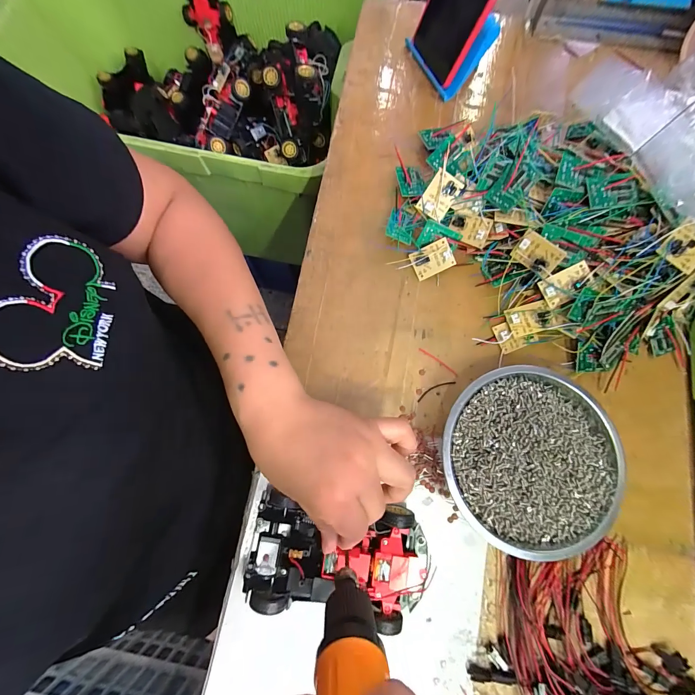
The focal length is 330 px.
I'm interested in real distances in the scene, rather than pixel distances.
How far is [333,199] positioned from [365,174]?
4.7cm

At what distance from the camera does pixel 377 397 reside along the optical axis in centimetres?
31.4

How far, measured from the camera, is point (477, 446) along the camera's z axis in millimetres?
271

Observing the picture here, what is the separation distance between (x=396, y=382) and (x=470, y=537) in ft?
0.49

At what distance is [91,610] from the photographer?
19.3cm

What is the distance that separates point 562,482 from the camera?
256 millimetres

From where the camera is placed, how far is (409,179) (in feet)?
1.15

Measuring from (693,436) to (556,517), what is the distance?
7.18 inches

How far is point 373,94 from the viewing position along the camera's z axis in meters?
0.38

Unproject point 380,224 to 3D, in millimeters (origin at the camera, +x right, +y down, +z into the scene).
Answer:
(35, -130, 344)

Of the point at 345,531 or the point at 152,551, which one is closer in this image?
the point at 345,531

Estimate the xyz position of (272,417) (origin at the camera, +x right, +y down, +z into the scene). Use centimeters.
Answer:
(-5.1, 4.7, 22.1)

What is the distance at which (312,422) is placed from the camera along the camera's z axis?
0.738 ft

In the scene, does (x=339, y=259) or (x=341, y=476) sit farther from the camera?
(x=339, y=259)

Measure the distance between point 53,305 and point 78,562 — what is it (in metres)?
0.14

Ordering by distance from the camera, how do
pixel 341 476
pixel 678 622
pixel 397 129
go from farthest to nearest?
pixel 397 129, pixel 678 622, pixel 341 476

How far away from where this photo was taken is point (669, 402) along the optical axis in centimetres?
31.9

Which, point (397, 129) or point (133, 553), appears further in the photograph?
point (397, 129)

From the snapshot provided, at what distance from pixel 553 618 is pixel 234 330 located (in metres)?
0.36

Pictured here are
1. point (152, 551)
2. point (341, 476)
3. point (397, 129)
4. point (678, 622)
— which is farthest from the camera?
point (397, 129)

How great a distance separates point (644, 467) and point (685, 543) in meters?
0.07

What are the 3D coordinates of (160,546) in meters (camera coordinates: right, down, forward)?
(-0.145, 0.154, 0.253)

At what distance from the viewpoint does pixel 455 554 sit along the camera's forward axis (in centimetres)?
28.7
